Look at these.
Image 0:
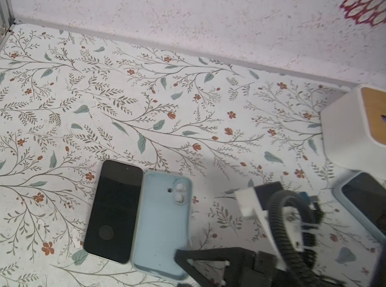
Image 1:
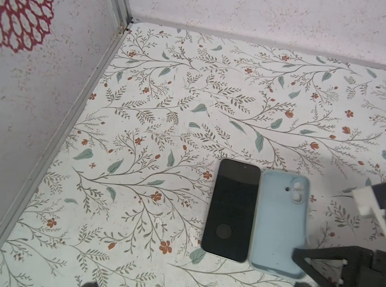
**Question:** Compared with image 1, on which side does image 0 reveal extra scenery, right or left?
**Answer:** right

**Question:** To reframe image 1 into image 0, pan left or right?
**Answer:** right

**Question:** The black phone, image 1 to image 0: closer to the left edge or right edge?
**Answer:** left edge

